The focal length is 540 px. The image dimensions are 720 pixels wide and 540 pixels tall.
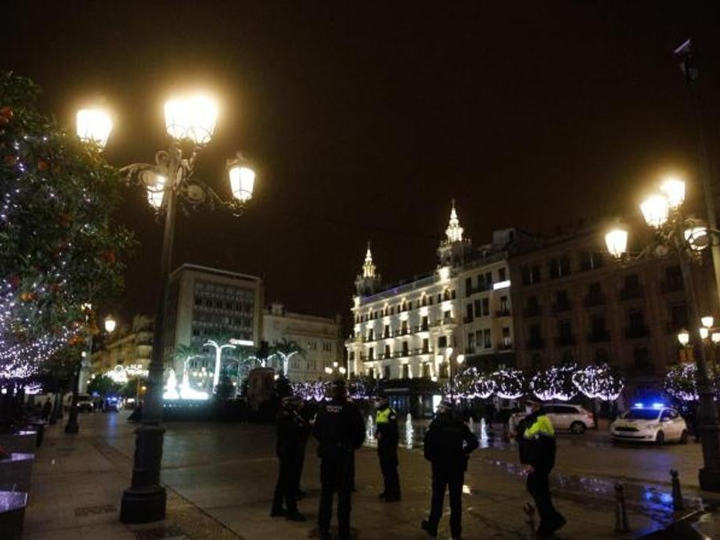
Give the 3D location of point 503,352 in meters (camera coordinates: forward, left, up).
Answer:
(55.43, -14.56, -8.42)

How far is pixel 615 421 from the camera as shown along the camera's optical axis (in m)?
23.7

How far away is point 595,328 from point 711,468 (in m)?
39.2

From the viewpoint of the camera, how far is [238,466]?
1434cm

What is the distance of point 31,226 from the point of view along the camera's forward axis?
17.4 feet

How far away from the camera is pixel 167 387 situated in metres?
62.8

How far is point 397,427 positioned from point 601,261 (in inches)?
1684

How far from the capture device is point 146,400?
7796 mm

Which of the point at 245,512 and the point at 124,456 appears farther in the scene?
the point at 124,456

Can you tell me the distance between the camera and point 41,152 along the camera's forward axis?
5303 mm

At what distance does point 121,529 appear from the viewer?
24.1 ft

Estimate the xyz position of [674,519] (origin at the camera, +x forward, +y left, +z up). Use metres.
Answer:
(8.51, -4.86, -3.86)

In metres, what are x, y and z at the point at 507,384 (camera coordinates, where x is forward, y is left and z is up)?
(46.72, -12.67, -9.82)

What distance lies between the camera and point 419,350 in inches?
2705

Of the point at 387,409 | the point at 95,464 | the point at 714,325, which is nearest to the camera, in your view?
the point at 387,409

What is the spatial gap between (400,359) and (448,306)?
10.8 meters

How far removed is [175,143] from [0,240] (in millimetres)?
3807

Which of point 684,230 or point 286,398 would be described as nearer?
point 286,398

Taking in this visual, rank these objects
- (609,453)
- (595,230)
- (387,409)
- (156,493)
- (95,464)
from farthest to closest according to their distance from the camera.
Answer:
(595,230), (609,453), (95,464), (387,409), (156,493)

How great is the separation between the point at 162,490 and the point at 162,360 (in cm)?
191

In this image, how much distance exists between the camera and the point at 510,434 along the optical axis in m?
10.1

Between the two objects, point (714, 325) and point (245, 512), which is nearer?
point (245, 512)

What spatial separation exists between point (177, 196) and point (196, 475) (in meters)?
7.36
